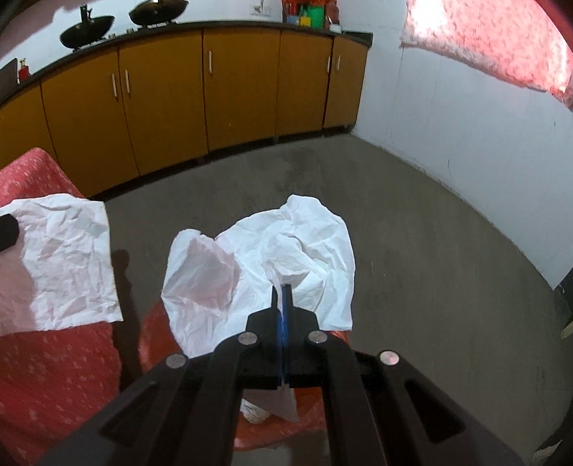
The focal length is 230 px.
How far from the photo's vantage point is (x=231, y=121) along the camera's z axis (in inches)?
42.49

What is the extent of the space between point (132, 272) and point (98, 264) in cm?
67.7

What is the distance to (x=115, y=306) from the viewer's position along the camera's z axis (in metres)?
0.111

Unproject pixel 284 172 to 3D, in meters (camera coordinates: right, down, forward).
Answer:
(-0.008, -0.305, 1.140)

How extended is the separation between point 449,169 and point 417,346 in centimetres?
117.8

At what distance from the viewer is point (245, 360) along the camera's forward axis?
0.068 meters

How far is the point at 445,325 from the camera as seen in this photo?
0.563m

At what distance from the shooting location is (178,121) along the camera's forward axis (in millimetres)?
910

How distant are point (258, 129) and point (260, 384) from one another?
52.16 inches

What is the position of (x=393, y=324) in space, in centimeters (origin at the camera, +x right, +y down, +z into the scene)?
(31.0, 26.0, 57.5)

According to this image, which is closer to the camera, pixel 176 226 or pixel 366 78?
pixel 176 226

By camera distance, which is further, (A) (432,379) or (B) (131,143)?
(B) (131,143)

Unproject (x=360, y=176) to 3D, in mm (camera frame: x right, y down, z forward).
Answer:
(402, -307, 1182)

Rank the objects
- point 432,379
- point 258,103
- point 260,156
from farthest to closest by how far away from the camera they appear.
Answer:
point 260,156, point 258,103, point 432,379

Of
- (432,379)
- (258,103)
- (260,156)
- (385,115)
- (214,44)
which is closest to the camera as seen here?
(432,379)

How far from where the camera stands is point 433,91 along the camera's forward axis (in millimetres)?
1008

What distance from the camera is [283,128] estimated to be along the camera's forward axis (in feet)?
4.270

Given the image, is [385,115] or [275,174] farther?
[385,115]

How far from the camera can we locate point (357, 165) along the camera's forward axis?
1.276m

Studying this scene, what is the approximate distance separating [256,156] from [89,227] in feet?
4.064

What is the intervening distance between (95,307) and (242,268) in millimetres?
102

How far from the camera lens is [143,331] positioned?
0.844 feet

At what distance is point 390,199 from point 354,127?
929 mm
